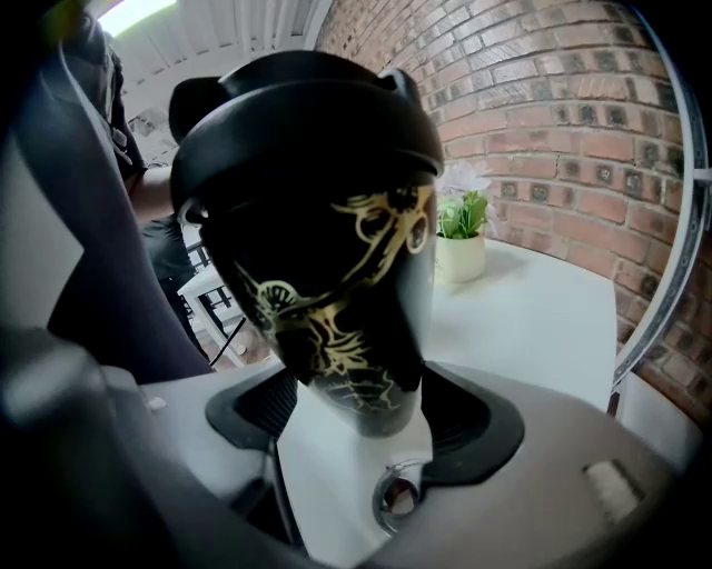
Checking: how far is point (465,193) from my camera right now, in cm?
Its depth is about 20 cm.
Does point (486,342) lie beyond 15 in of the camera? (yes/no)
No
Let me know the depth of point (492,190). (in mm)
That's 357 mm.
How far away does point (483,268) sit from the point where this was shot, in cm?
About 28 cm from the camera.
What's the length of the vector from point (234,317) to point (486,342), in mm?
~2285 mm
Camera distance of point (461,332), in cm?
The depth is 19 cm.
